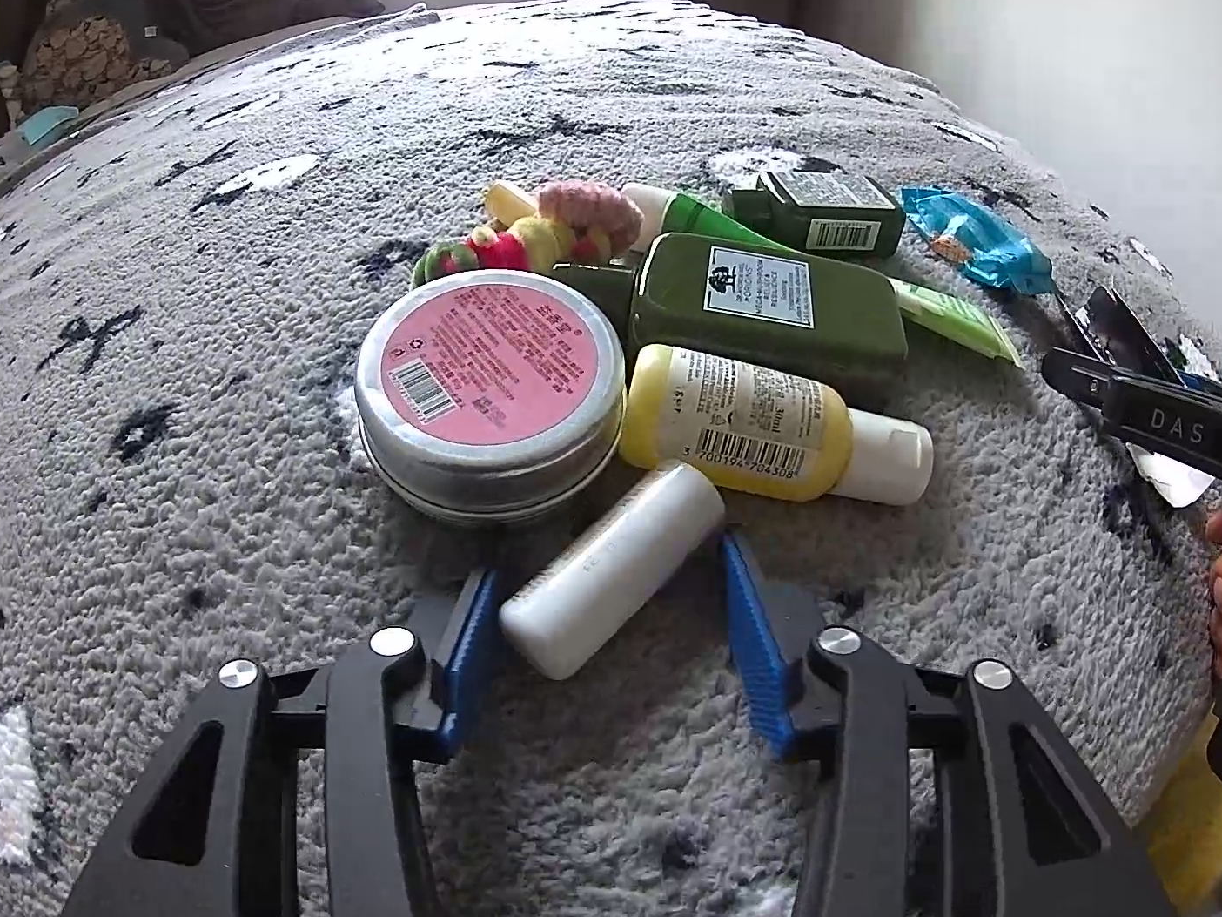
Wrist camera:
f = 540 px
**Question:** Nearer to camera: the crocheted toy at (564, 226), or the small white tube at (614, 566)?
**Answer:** The small white tube is closest.

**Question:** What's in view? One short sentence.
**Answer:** A round metal tin with a pink label, a yellow bottle, a white cylinder, dark green bottles, green tubes, a colourful fuzzy item and a blue wrapper, all on grey fleece.

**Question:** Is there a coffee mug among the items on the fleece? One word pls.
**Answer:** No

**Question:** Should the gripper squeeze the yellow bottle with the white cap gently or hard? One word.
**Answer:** Gently

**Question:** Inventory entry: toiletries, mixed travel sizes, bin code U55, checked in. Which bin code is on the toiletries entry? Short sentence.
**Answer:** The bin code is U55.

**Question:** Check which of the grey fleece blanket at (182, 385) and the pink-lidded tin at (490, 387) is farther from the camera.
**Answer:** The grey fleece blanket is the farther one.

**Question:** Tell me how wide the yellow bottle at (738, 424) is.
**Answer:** I'd put it at 3.0 centimetres.

